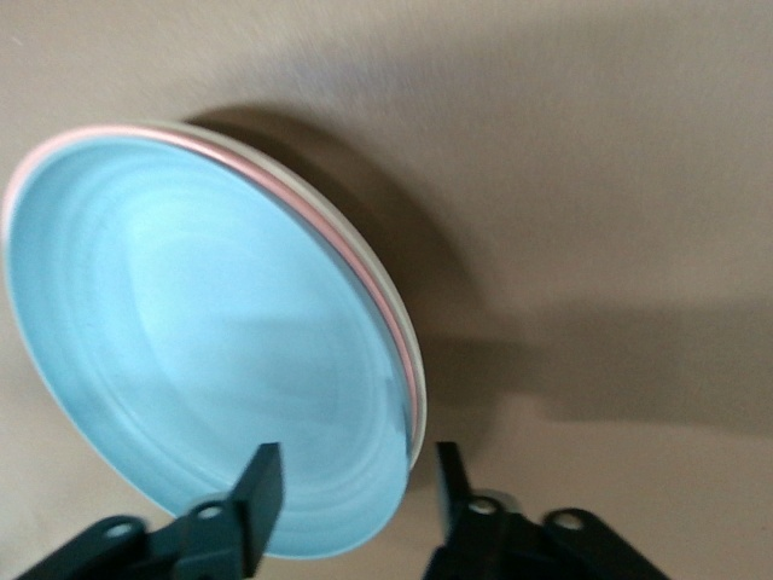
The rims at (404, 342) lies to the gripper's right.
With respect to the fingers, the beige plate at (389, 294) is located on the right.
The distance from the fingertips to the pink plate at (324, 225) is 8.3 cm.
